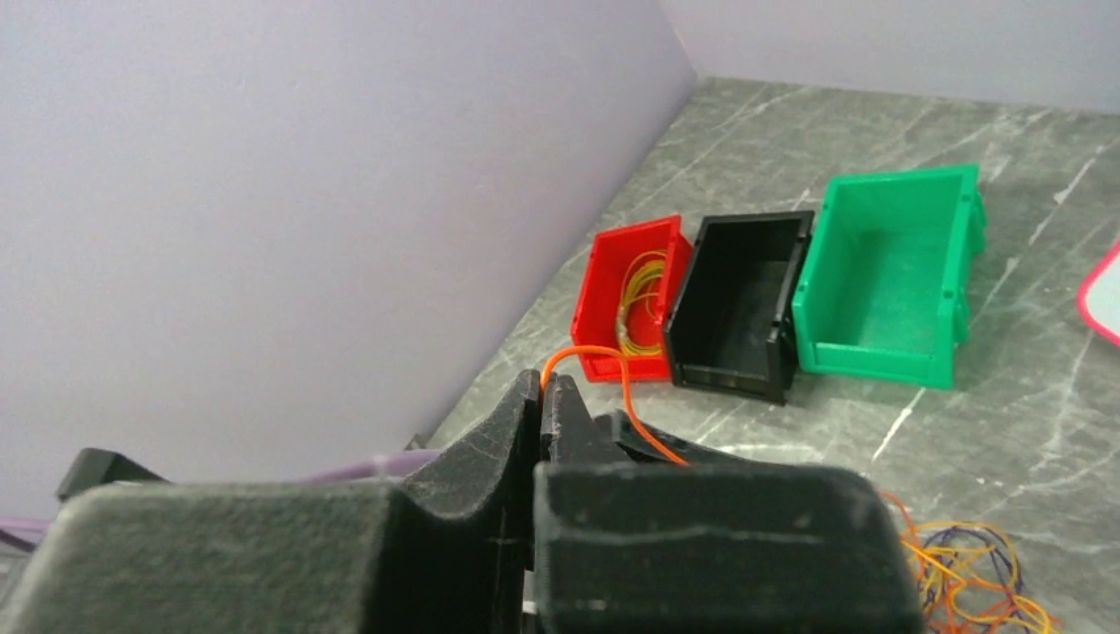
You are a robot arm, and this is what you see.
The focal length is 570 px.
Report the depth value at the pink-framed whiteboard seen at (x=1094, y=304).
(a) 196 mm
(b) 418 mm
b
Estimate, in the real 3D scene, the distance from the pink-framed whiteboard seen at (x=1094, y=304) to the black bin seen at (x=729, y=326).
(a) 667 mm
(b) 445 mm
(c) 297 mm
c
How far away from the viewer does the black bin seen at (x=729, y=326) sit?
(a) 274 mm
(b) 413 mm
(c) 624 mm
(d) 942 mm
c
Please estimate the real-world length of the black bin seen at (x=729, y=326), taking its longest visible dimension.
(a) 869 mm
(b) 82 mm
(c) 395 mm
(d) 180 mm
d
